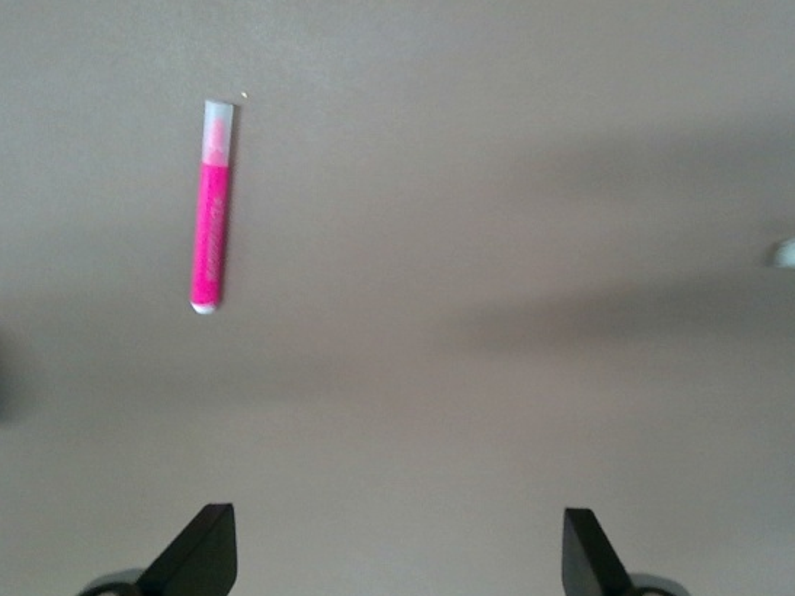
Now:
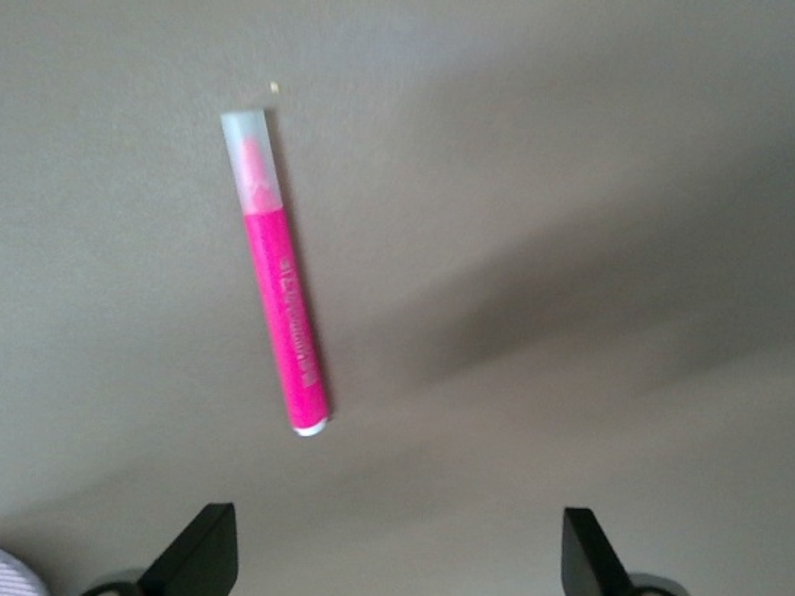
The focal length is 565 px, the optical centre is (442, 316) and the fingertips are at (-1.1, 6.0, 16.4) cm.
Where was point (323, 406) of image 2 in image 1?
[216, 297]
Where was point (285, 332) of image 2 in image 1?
[205, 241]
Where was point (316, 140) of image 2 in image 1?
[261, 132]
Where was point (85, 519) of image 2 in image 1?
[23, 326]
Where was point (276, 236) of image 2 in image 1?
[218, 182]
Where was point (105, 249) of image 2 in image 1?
[103, 151]
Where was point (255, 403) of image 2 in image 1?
[171, 281]
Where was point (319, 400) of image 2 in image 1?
[214, 292]
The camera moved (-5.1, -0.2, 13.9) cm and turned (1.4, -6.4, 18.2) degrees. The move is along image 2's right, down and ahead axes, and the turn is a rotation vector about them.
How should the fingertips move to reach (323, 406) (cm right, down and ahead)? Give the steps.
In image 1: (216, 297)
Lens distortion: small
Without the rotation = (216, 297) rotated by (-1.4, 6.4, -18.2) degrees = (292, 370)
Shift in y = 370 - 406 = -36 px
Pixels from centre = 370 - 316 = 54 px
Depth = (focal length · move down - pixels from centre · move ahead) / shift = (565 · (-0.2) - 54 · 13.9) / (-36) = (-113 - 750.6) / (-36) = -863.6 / (-36) = 24.0 cm
Right of the camera = (x - centre x) · depth / focal length = (323 - 442) · 24.0 / 565 = -5.1 cm
Down from the camera = (y - centre y) · depth / focal length = (406 - 316) · 24.0 / 565 = 3.8 cm
From the fingertips = (right, down, depth) - fingertips = (-5.1, 3.8, 24.0) - (-1.1, 6.0, 16.4) = (-4.0, -2.2, 7.6) cm
Would the fingertips close on that exact spot? no
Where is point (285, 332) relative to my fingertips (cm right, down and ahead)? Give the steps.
In image 1: (205, 241)
Lens distortion: small, but the point shifts too little to triangulate reliably
Depth by eye ≈ 22.7 cm
Right of the camera = (x - centre x) · depth / focal length = (285 - 442) · 22.7 / 565 = -6.3 cm
Down from the camera = (y - centre y) · depth / focal length = (332 - 316) · 22.7 / 565 = 0.6 cm
From the fingertips = (right, down, depth) - fingertips = (-6.3, 0.6, 22.7) - (-1.1, 6.0, 16.4) = (-5.2, -5.4, 6.3) cm
Would the fingertips close on that exact spot? no
